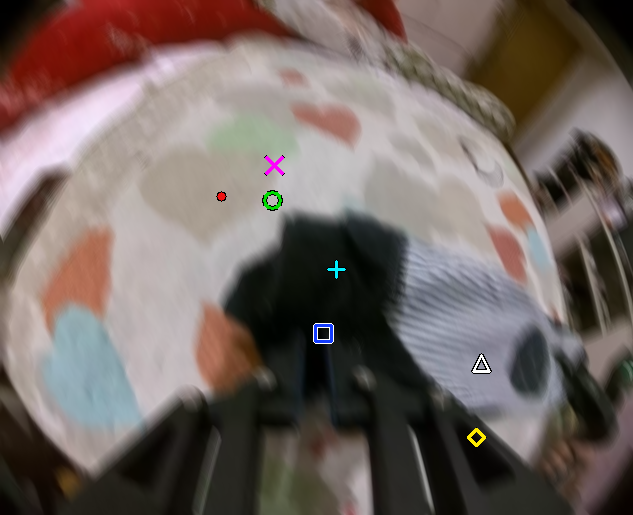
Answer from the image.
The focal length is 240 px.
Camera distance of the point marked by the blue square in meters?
0.117 m or so.
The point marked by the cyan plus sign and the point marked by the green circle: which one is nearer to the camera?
The point marked by the cyan plus sign is the nearer one.
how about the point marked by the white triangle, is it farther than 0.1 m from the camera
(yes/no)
yes
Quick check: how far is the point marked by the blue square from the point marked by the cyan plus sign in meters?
My estimate is 0.033 m.
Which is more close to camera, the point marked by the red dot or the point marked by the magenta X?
I'd say the point marked by the red dot.
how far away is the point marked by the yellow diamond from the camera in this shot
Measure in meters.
Roughly 0.043 m from the viewpoint.
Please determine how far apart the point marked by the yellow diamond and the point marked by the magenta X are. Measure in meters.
Approximately 0.235 m.
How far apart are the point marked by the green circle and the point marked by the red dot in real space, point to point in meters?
My estimate is 0.043 m.
